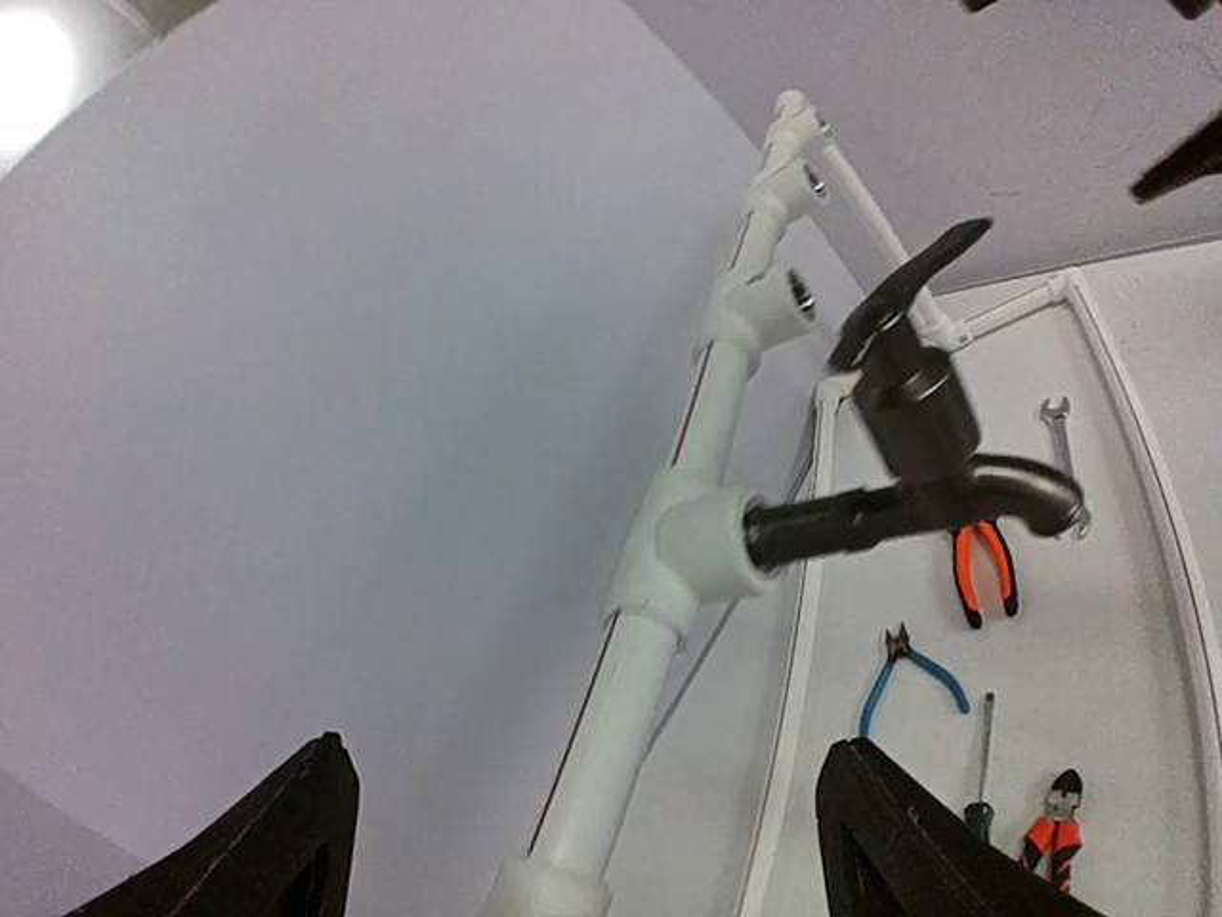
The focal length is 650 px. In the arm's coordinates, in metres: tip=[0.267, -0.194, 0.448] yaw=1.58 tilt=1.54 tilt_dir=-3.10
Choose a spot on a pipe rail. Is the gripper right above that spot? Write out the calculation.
Pipe rail: at (699, 440)
Spot straight below the gripper: below the image
Error right in the image ≈ 0.012 m
Error up in the image ≈ 0.176 m
Image right, in the arm's axes = (cos(yaw), sin(yaw)) = (cos(1.58), sin(1.58)) = (-0.009, 1.000)
Image up, in the arm's axes = (-sin(yaw), cos(yaw)) = (-1.000, -0.009)
Move = error right × image right + error up × image up = 0.012 × (-0.009, 1.000) + 0.176 × (-1.000, -0.009) = (-0.176, 0.010) m
Goal = tip + move = (0.267, -0.194) + (-0.176, 0.010) = (0.091, -0.184) m
Length of the move = √((-0.176)² + 0.010²) = 0.176 m
Lined up (within 0.02 m)? 0.176 ≥ 0.02, so no
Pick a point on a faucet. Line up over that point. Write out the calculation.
Faucet: at (925, 425)
Spot straight below the gripper: below the image
Error right in the image ≈ 0.079 m
Error up in the image ≈ 0.076 m
Image right, in the arm's axes = (cos(yaw), sin(yaw)) = (cos(1.58), sin(1.58)) = (-0.009, 1.000)
Image up, in the arm's axes = (-sin(yaw), cos(yaw)) = (-1.000, -0.009)
Move = error right × image right + error up × image up = 0.079 × (-0.009, 1.000) + 0.076 × (-1.000, -0.009) = (-0.077, 0.078) m
Goal = tip + move = (0.267, -0.194) + (-0.077, 0.078) = (0.190, -0.116) m
Length of the move = √((-0.077)² + 0.078²) = 0.110 m
Already lined up (within 0.02 m)? 0.110 ≥ 0.02, so no
